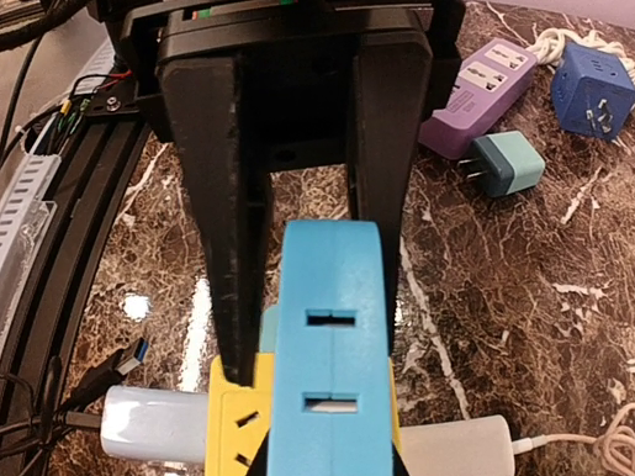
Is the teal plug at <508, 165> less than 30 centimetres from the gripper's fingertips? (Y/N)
Y.

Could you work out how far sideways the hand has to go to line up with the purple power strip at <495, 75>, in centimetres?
14.0 centimetres to the right.

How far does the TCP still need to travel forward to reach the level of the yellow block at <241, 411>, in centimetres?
2.1 centimetres.

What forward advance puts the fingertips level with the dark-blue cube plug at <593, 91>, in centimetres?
24.7 centimetres.

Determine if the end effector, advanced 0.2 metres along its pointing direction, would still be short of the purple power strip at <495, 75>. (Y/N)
Y.

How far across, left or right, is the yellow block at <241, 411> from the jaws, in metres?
0.026 metres to the left.

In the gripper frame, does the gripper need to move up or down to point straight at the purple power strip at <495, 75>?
Up.

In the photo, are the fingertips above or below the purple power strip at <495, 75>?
Below.

